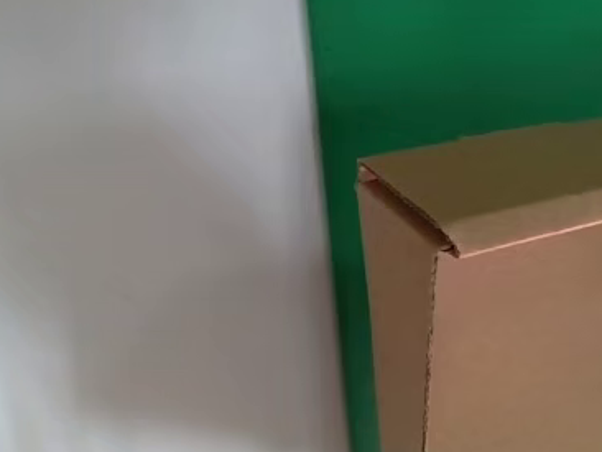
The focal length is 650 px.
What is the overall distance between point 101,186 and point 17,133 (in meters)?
0.023

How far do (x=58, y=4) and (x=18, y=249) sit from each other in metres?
0.061

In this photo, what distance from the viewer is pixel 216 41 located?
0.182 meters

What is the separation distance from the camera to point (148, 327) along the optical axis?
0.190m

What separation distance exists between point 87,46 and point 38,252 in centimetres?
5.4

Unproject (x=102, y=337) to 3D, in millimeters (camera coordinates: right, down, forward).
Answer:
(-56, 32, 186)

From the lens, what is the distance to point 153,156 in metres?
0.182

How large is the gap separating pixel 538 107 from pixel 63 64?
155 mm

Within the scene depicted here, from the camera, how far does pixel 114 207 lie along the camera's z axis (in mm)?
180

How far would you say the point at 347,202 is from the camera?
0.678 ft

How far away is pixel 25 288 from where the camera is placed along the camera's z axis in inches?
6.90

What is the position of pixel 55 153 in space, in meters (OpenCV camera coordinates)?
(-0.062, -0.018, 0.172)

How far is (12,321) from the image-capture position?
0.575 feet

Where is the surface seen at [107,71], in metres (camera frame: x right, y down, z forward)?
(-0.049, -0.039, 0.173)

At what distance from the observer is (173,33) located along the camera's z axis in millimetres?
177

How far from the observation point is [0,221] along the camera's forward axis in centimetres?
17.0
